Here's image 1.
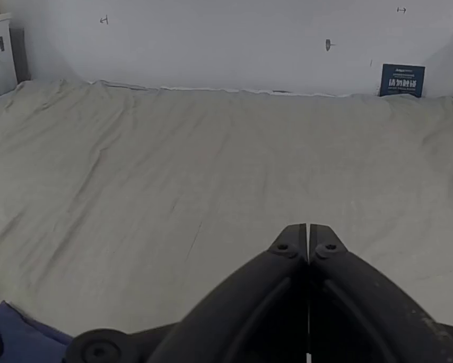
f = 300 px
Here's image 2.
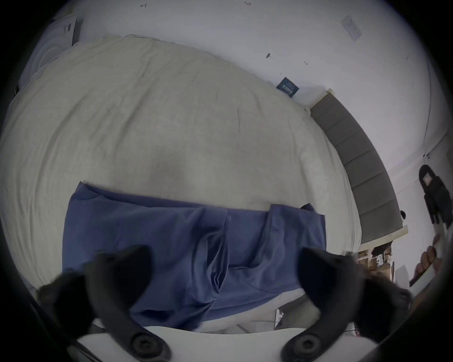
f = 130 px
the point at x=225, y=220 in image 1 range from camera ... 52.7 cm.
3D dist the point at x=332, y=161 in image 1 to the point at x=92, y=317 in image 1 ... 54.5 cm.
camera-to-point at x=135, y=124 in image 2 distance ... 17.3 cm.
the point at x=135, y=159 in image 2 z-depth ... 15.6 cm.
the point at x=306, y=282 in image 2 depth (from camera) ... 6.1 cm.
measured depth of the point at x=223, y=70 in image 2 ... 45.1 cm.
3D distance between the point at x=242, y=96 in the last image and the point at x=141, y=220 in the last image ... 44.2 cm.
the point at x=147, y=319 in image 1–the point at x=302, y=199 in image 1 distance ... 33.3 cm.
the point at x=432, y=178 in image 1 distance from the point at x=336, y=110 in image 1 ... 43.4 cm.
